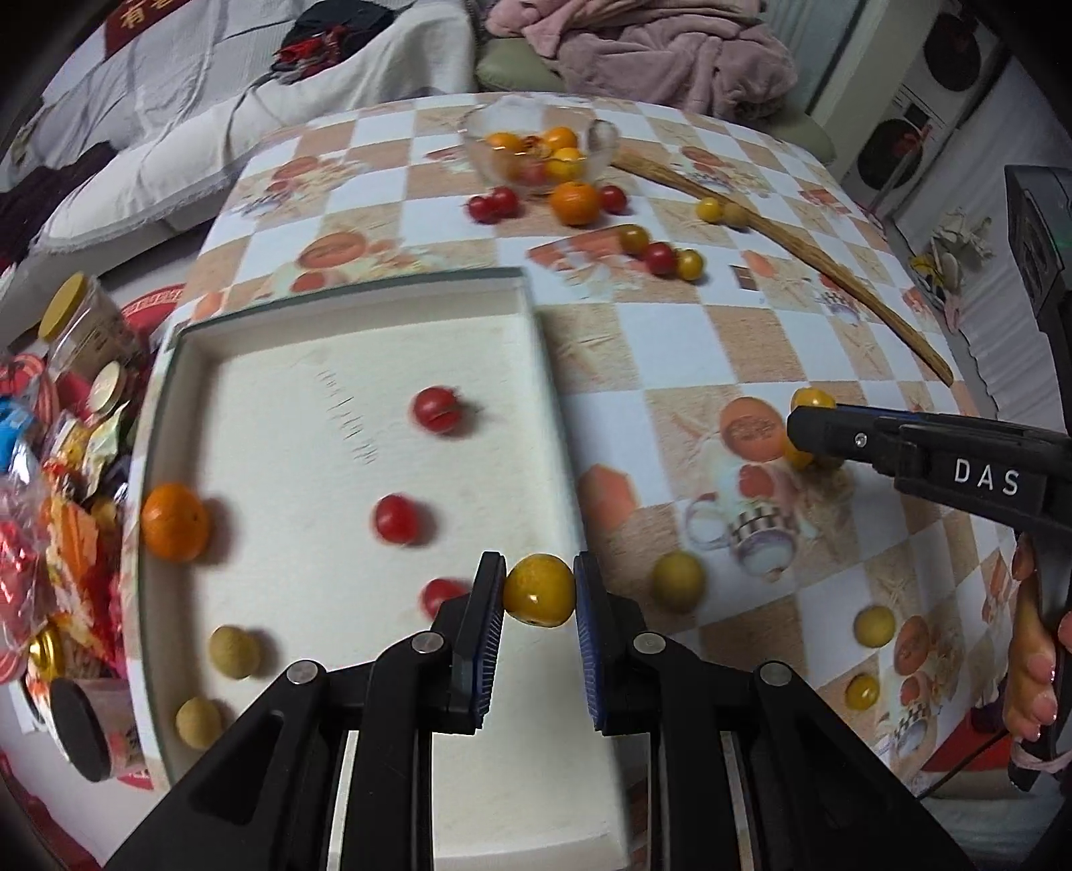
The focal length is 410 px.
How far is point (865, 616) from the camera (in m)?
0.174
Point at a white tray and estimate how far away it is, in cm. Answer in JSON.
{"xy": [321, 375], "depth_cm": 19.9}
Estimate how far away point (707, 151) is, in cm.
35.2
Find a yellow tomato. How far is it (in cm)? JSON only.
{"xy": [539, 591], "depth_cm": 10.8}
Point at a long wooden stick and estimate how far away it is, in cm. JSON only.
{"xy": [824, 264], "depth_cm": 28.7}
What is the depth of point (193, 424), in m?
0.178
